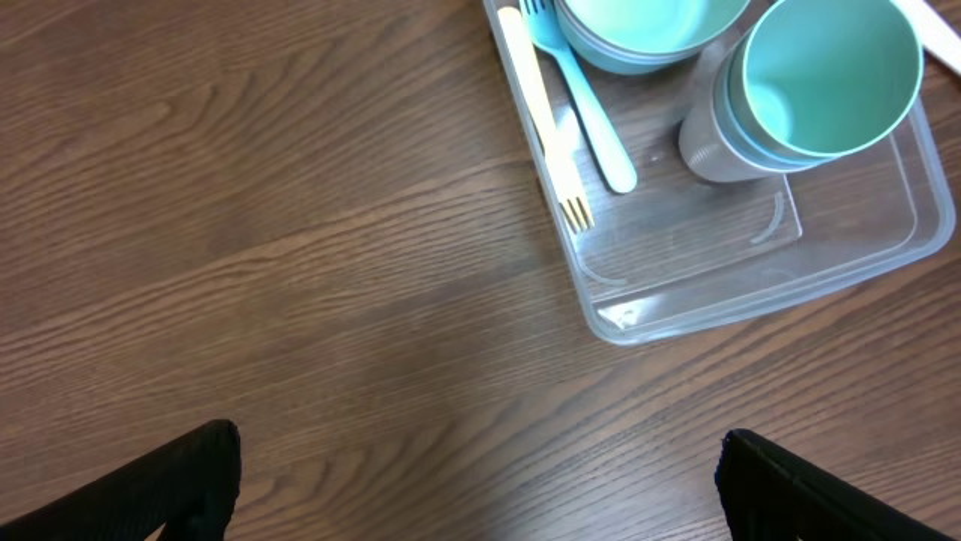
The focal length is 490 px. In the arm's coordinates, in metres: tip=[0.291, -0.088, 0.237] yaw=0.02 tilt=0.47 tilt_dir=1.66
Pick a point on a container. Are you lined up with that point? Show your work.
Container: at (701, 254)
Going straight down, the gripper lands at: (493, 326)
Error right in the image ≈ 0.142 m
Error up in the image ≈ 0.051 m
Image right, in the arm's axes = (cos(yaw), sin(yaw)) = (cos(0.02), sin(0.02)) = (1.000, 0.020)
Image up, in the arm's axes = (-sin(yaw), cos(yaw)) = (-0.020, 1.000)
Move = error right × image right + error up × image up = 0.142 × (1.000, 0.020) + 0.051 × (-0.020, 1.000) = (0.141, 0.054) m
Target = tip + move = (0.291, -0.088) + (0.141, 0.054) = (0.432, -0.034) m
Distance to move = √(0.141² + 0.054²) = 0.151 m
Lined up (within 0.02 m)? 0.151 ≥ 0.02, so no
